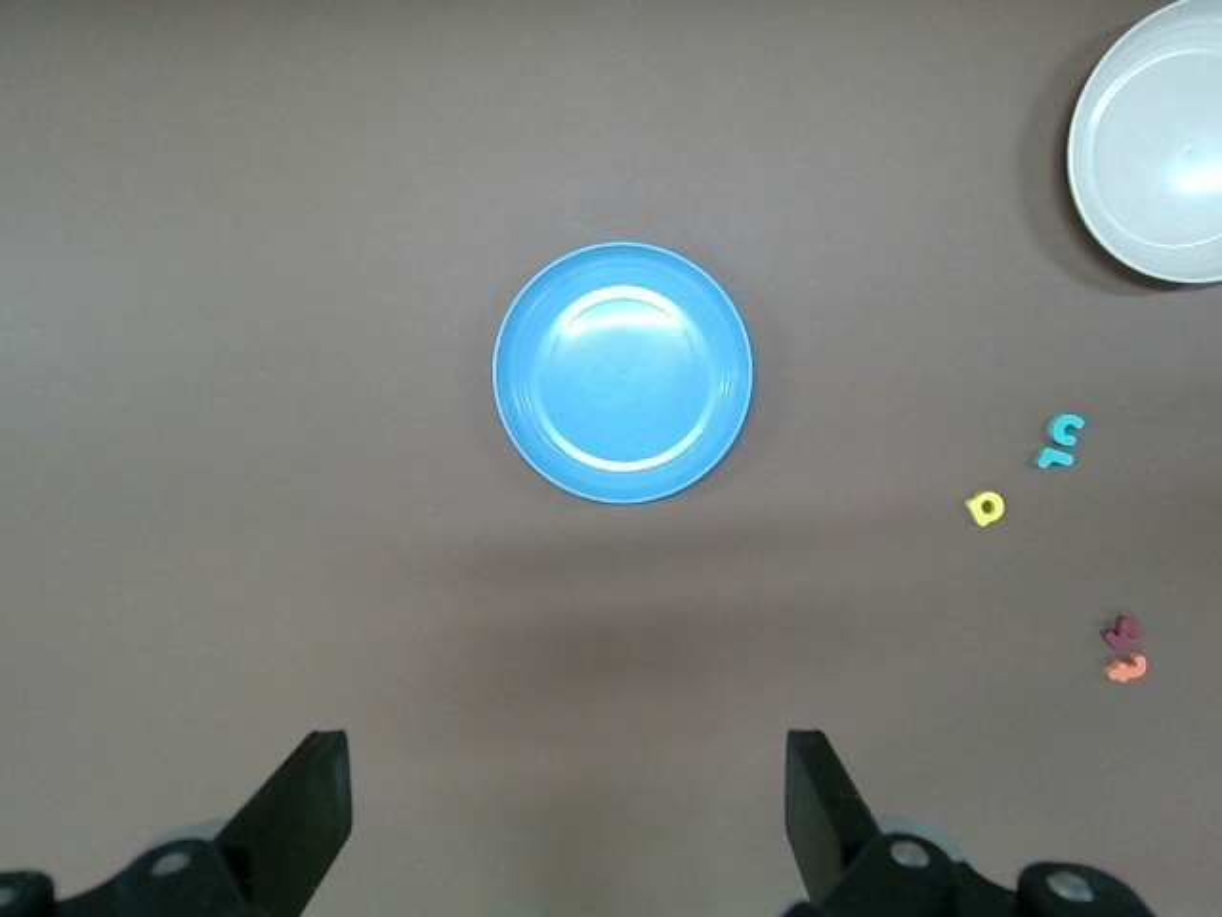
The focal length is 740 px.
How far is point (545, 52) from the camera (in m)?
0.56
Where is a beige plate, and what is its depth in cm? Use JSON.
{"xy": [1163, 142], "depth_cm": 54.7}
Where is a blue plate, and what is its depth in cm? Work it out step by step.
Pixel: (625, 371)
Edges: (491, 373), (753, 373)
Size in the image = 753 − 491 = 262 px
Real size ≈ 20.0 cm
Distance = focal length × real size / size in the image = 740 × 20.0 / 262 = 56.5 cm
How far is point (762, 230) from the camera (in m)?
0.57
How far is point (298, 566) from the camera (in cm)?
61.8
